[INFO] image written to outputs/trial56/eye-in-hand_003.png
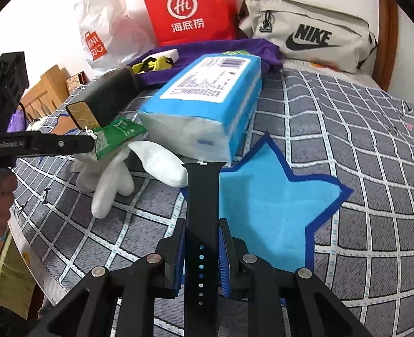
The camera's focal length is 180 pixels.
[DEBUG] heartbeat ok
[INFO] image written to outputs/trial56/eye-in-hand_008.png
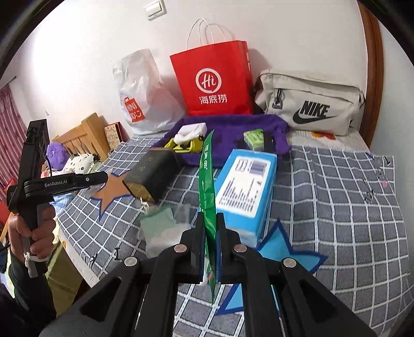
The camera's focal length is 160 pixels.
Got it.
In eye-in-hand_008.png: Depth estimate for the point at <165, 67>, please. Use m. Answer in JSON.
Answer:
{"result_m": 0.530}
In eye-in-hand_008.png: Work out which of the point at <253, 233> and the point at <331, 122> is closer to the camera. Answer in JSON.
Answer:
{"result": "point at <253, 233>"}
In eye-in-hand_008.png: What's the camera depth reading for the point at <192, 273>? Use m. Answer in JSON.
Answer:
{"result_m": 0.061}
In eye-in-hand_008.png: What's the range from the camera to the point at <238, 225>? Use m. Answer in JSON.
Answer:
{"result_m": 0.197}
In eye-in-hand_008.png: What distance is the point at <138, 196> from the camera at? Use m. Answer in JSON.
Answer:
{"result_m": 0.340}
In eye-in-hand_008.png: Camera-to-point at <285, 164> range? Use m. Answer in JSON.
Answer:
{"result_m": 0.330}
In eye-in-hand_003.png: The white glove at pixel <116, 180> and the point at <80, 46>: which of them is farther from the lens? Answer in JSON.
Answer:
{"result": "point at <80, 46>"}
